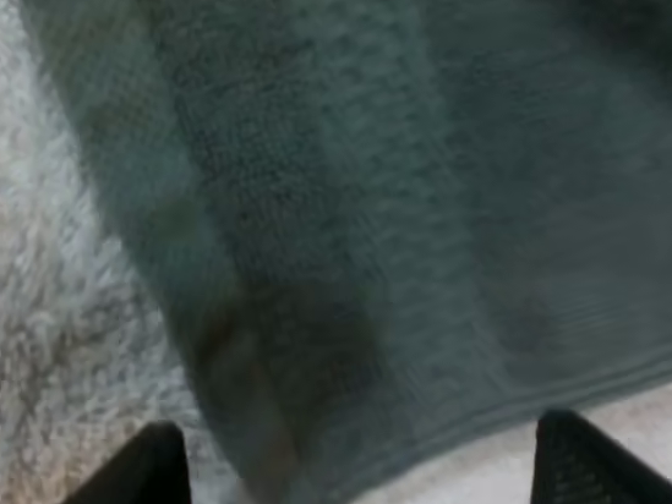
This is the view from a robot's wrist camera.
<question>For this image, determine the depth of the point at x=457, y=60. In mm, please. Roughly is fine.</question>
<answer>around 149 millimetres</answer>
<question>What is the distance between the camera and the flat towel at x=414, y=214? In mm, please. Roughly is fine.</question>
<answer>around 149 millimetres</answer>
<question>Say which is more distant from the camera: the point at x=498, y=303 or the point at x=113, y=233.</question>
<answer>the point at x=498, y=303</answer>
